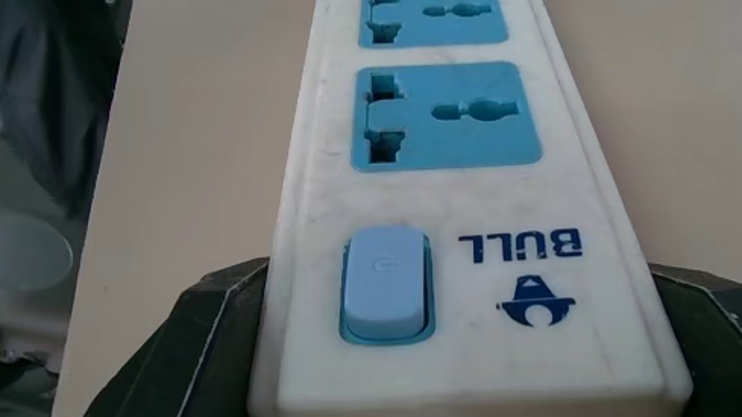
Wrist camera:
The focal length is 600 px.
The estimated width of the light-blue switch at [384, 290] is 1.1 cm.
Measured in 3D, the distance from the light-blue switch at [384, 290] to the power strip at [465, 340] is 1.2 cm.
From the viewpoint of this photo, the power strip at [465, 340] is 7.5 cm away.
